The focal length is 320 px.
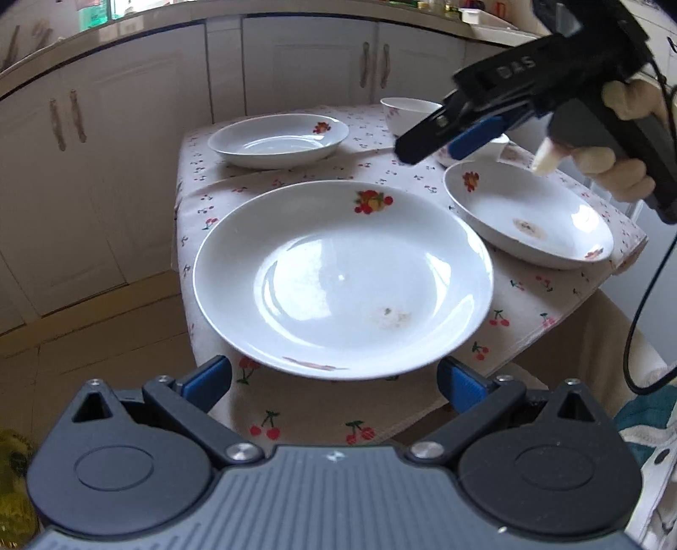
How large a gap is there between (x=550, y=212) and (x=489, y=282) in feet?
0.662

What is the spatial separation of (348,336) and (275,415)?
58mm

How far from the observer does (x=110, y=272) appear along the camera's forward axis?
2.513ft

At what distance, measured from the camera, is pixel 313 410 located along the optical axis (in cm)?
14.4

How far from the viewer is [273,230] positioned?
0.229 metres

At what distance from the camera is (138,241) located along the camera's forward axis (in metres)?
0.763

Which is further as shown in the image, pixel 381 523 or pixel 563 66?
pixel 563 66

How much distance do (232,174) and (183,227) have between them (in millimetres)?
108

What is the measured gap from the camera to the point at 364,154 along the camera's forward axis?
0.378 metres

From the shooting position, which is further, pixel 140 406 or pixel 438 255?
pixel 438 255

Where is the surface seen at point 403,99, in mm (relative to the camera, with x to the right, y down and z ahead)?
(114, -311, 460)

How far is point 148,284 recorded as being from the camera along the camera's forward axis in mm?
861

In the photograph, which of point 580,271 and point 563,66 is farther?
point 580,271

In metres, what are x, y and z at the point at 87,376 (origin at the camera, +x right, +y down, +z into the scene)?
(-0.741, 0.277, 0.697)

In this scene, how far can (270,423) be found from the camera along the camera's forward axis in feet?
0.452

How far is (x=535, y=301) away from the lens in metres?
0.194
